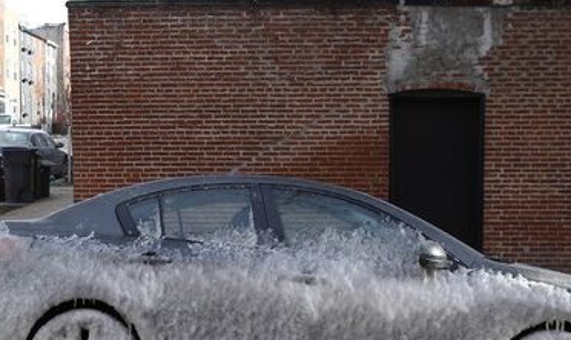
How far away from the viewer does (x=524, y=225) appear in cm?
1130

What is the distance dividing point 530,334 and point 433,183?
20.7 ft

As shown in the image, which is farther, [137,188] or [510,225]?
[510,225]

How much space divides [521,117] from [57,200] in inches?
450

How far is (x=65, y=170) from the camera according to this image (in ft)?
86.5

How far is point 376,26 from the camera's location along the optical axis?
11193 mm

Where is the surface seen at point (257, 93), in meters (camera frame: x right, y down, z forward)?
(-0.35, -0.95, 11.22)

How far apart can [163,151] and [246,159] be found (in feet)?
3.39

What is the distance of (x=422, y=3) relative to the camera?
11185 mm

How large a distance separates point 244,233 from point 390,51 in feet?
19.7

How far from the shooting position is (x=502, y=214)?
1130 centimetres

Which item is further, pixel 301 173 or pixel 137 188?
pixel 301 173

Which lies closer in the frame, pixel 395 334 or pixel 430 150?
pixel 395 334

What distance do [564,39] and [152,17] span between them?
5055 mm

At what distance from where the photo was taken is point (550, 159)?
1129 cm

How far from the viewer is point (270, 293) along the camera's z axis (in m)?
5.46

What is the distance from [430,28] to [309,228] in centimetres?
606

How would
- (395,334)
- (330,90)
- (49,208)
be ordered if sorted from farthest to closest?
(49,208) → (330,90) → (395,334)

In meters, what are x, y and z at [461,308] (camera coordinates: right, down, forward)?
(1.05, 0.82, 5.37)

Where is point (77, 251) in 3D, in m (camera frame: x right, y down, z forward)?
(-1.30, 0.51, 5.62)

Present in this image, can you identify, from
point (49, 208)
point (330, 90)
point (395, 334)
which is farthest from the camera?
point (49, 208)

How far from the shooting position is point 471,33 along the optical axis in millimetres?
11209

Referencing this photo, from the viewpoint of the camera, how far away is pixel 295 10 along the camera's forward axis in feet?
36.8
